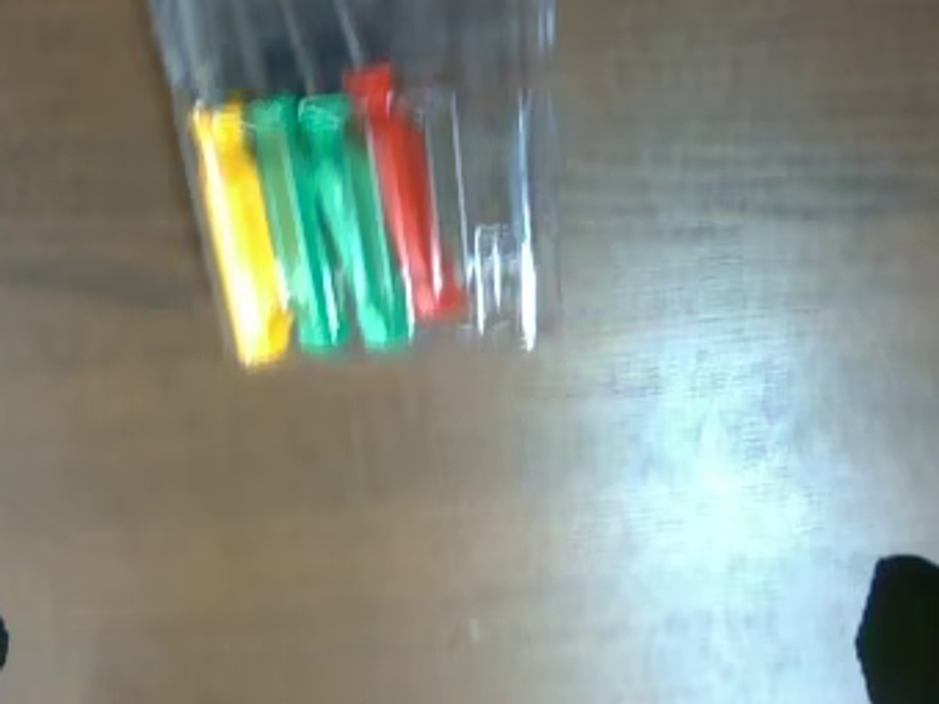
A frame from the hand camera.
How much higher or lower than the tool line is the case at pixel [338, 109], as seen by the wrist camera?
A) 2.7 cm down
B) 2.7 cm up
Answer: B) 2.7 cm up
How far apart sideways are the gripper tips and the case at pixel [338, 109], and in what direction?
Answer: 1.8 cm left
Along the tool's pointing axis, how far past the tip is the case at pixel [338, 109]?
A) 71.5 cm
B) 10.2 cm
C) 19.6 cm
D) 37.4 cm
Answer: B) 10.2 cm
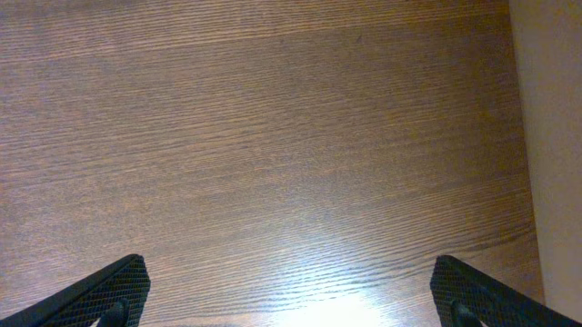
How far apart sideways are the gripper tips and the pale wall strip at pixel [550, 136], and in what direction?
A) 28.9 cm left
B) 28.9 cm right
Answer: B) 28.9 cm right
Along the tool's pointing axis, how far past the tip is the pale wall strip at pixel [550, 136]?
A) 13.6 cm
B) 23.7 cm
Answer: B) 23.7 cm
